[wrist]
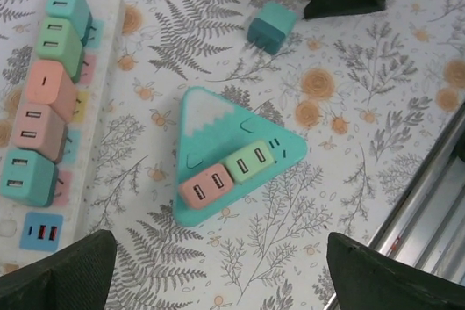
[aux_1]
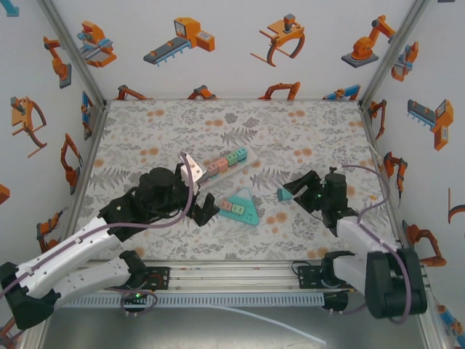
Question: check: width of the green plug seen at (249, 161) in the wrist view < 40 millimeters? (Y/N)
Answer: Y

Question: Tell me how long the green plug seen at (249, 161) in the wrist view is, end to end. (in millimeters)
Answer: 39 millimeters

